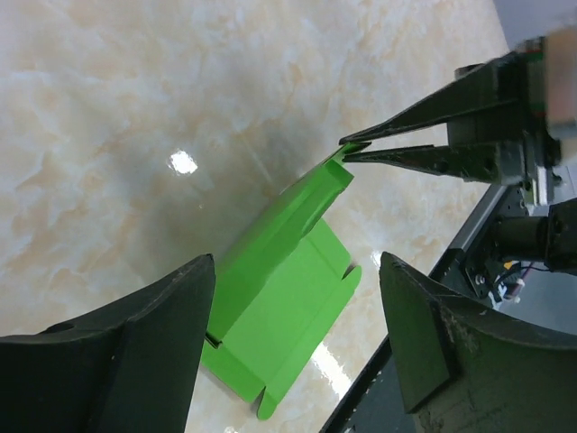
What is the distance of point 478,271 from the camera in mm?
474

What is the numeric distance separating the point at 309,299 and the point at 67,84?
24.4cm

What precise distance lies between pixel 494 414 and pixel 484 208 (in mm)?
494

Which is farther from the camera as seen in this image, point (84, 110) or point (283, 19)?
point (283, 19)

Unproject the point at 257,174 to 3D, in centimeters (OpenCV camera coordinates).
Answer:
(-3.0, -3.5, 29.4)

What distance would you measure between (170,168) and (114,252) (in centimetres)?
6.9

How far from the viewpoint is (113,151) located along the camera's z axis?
0.232 m

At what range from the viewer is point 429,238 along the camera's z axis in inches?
16.88

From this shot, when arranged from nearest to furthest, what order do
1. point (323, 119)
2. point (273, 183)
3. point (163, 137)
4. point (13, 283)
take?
1. point (13, 283)
2. point (163, 137)
3. point (273, 183)
4. point (323, 119)

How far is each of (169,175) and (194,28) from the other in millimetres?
115

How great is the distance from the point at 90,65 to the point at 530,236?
510mm

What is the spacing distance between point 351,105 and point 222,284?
24.7 cm

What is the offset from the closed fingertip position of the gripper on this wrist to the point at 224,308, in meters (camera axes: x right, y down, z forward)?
(-0.037, 0.029, 0.036)

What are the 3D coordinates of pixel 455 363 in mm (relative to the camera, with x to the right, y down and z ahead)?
(36, 32, 76)

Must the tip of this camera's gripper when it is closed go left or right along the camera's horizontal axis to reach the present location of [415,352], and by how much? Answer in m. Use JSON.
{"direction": "right", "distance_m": 0.035}

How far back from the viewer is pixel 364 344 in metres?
0.360

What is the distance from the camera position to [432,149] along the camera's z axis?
8.37 inches

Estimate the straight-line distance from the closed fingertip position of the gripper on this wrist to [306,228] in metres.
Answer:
0.066

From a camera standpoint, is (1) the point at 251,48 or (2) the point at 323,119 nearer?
(1) the point at 251,48

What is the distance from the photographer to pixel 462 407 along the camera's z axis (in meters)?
0.074

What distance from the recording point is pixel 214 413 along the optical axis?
0.875 ft

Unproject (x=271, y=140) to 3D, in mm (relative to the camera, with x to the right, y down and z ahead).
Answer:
(-18, -66, 302)

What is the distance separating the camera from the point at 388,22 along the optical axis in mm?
395

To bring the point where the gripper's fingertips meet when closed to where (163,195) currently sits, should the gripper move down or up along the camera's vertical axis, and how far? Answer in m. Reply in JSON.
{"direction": "up", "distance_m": 0.035}

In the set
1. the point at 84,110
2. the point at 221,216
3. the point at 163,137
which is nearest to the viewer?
the point at 84,110

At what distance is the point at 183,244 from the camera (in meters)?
0.257
